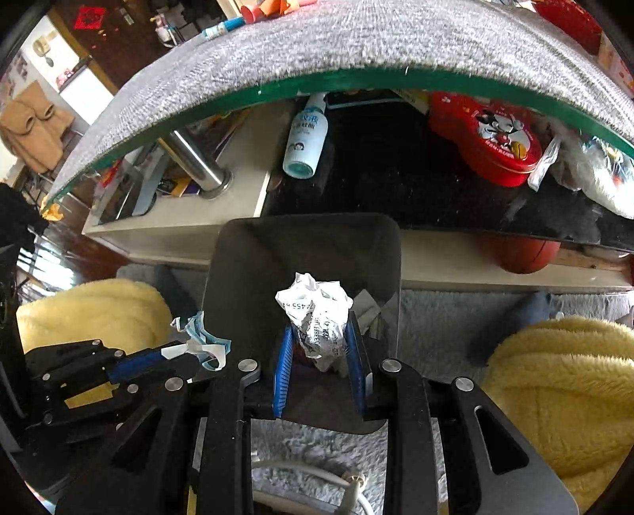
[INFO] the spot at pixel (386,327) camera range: 179 mm
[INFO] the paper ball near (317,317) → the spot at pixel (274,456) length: 431 mm
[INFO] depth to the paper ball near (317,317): 100 mm
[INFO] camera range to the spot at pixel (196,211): 290 mm
